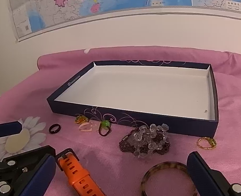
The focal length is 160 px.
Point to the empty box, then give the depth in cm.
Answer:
[132,113], 22.3 cm

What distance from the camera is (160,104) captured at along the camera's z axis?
271 mm

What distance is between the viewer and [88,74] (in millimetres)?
410

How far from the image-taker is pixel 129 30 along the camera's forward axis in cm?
43.9

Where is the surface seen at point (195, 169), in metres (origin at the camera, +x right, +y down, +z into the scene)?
(0.049, 0.046, 0.091)

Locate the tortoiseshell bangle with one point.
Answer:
(168, 187)

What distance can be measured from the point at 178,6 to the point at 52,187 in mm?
451

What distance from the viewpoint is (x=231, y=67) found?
0.337 m

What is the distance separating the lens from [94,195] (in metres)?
0.112

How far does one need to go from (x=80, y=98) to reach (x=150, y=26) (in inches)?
10.53

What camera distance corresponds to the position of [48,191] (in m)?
0.162

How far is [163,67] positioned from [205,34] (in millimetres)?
152

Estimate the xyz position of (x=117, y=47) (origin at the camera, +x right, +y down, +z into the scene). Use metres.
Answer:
(-0.009, -0.154, 0.478)

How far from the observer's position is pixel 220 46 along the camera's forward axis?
1.138ft

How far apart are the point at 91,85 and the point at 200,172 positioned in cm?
32.3

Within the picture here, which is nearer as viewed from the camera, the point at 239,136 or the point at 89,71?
the point at 239,136

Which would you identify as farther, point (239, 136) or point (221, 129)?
point (221, 129)

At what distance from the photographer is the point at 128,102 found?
292 millimetres
